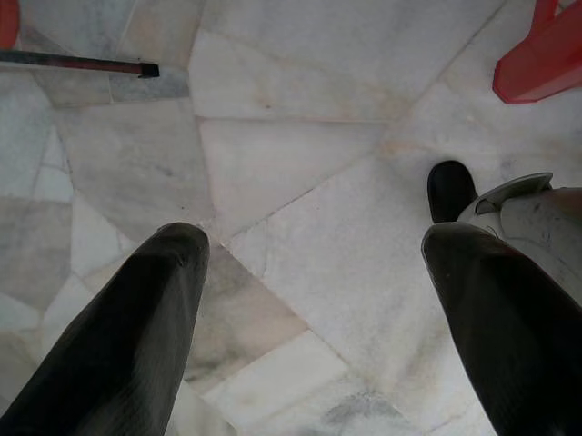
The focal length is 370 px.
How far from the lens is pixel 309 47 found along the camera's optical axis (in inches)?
23.64

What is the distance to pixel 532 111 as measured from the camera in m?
0.55

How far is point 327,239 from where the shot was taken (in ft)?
2.15

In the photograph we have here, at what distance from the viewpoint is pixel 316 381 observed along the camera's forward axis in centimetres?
71.5

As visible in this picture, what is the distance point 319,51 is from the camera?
599 millimetres

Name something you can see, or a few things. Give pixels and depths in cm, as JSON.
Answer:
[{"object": "marble floor", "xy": [299, 153], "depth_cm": 63.8}]

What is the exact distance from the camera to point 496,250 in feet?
0.25

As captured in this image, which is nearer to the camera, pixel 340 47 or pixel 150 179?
pixel 340 47

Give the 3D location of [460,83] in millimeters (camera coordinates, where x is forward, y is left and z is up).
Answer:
(564, -261, 208)

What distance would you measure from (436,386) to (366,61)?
0.59 m

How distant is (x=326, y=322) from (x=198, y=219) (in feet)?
1.03

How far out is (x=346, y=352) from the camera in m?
0.69

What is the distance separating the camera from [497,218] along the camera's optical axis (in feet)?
0.98

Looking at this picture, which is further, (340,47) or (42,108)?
(42,108)

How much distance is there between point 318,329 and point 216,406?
30.6cm

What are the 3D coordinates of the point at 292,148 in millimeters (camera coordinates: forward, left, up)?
(640, 1, 119)

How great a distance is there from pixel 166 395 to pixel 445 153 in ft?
1.97

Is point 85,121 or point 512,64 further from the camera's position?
point 85,121
